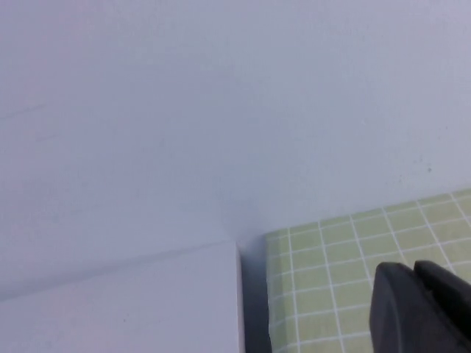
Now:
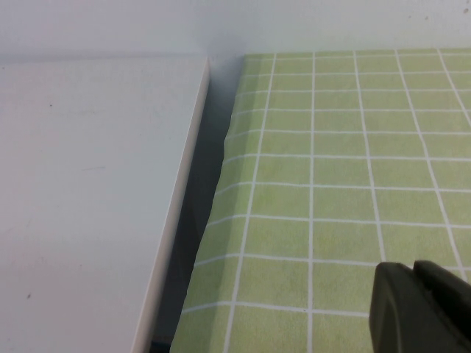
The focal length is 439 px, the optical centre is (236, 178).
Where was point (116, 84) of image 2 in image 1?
[170, 284]
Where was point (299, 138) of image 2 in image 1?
[326, 317]
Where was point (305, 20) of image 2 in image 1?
[306, 202]
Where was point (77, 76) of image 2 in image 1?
[137, 282]
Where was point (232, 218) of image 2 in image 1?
out of view
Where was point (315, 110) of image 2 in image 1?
[332, 285]
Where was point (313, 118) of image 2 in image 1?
[332, 294]
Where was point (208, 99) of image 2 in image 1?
[242, 269]
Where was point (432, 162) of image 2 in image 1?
hidden
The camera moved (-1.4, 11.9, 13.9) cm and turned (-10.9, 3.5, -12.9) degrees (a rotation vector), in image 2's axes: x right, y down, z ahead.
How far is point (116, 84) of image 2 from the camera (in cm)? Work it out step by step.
Match in image 1: (170, 284)
Lens distortion: small
Corrected for the turn = (170, 284) rotated by (10.9, -3.5, 12.9) degrees = (132, 180)
Disparity in y = 180 - 84 = 96 px
Pixels from centre = 180 - 178 = 2 px
Depth = (focal length * move down - pixels from centre * move ahead) / disparity = (439 * 11.9 - 2 * 13.9) / 96 = (5224.1 - 27.8) / 96 = 5196.3 / 96 = 54.1 cm
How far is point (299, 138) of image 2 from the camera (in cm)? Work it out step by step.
Match in image 1: (326, 317)
Lens distortion: small
Corrected for the turn = (326, 317) rotated by (10.9, -3.5, 12.9) degrees = (273, 242)
Disparity in y = 242 - 138 = 104 px
Pixels from centre = 242 - 178 = 64 px
Depth = (focal length * move down - pixels from centre * move ahead) / disparity = (439 * 11.9 - 64 * 13.9) / 104 = (5224.1 - 889.6) / 104 = 4334.5 / 104 = 41.7 cm
